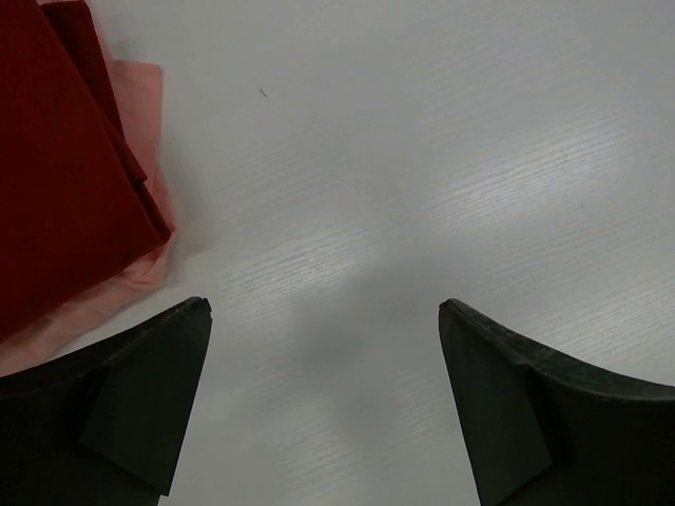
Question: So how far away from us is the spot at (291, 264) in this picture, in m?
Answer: 0.261 meters

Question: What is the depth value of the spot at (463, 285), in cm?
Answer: 25.6 centimeters

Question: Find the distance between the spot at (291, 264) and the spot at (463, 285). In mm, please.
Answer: 108 millimeters

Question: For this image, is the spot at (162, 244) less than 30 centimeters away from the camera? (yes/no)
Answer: Yes

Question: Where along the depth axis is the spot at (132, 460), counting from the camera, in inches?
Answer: 3.7 inches

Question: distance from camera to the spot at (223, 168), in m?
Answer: 0.266 meters

